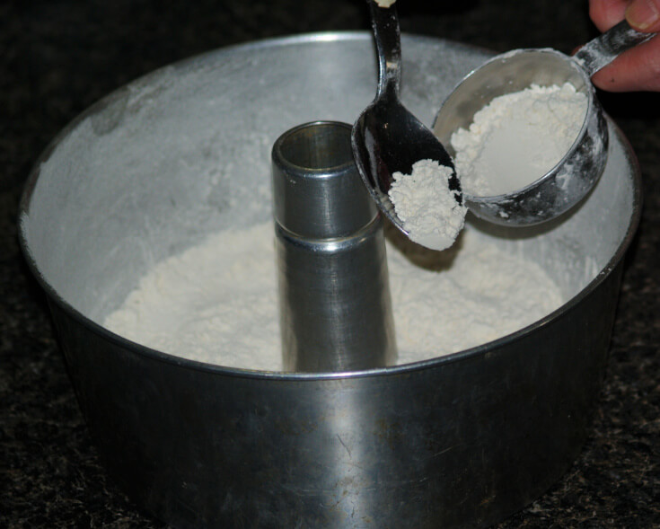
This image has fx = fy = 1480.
(1) Pick the farther one: the pan center tube or the white flour near (x=244, y=301).
Solution: The white flour.
(2) Tell me the distance from the camera to the flour in measuring cup near (x=517, y=138). Round it.
Solution: 57 cm.
(3) Roughly how far is the pan center tube near (x=328, y=256) from the flour in measuring cup near (x=517, y=138) in the actual scene? Round it.
Solution: 9 cm.
(4) Tell me which of point (x=422, y=399) and point (x=342, y=314) is more distant from the lens.
Solution: Point (x=342, y=314).
(5) Tell me if point (x=416, y=302) is beyond 30 cm from the camera.
Solution: Yes.
(6) How far back from the lens is point (x=73, y=260)? Round it.
Solution: 61 cm.
